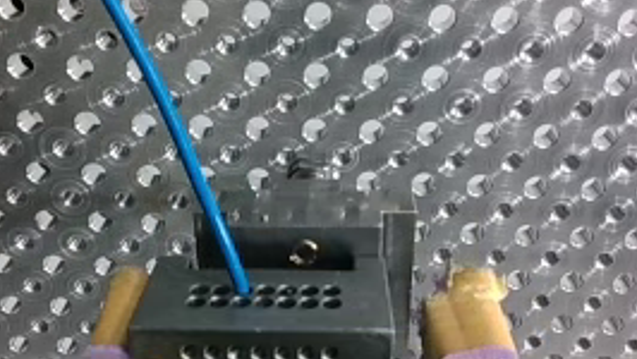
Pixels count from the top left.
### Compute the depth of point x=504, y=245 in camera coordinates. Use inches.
About 10.8 in

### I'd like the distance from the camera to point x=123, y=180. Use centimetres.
About 26.2 cm

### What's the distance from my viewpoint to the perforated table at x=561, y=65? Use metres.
About 0.242 m

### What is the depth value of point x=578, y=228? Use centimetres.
About 27.0 cm

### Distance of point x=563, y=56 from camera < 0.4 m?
Yes

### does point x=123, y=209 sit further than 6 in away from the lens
Yes

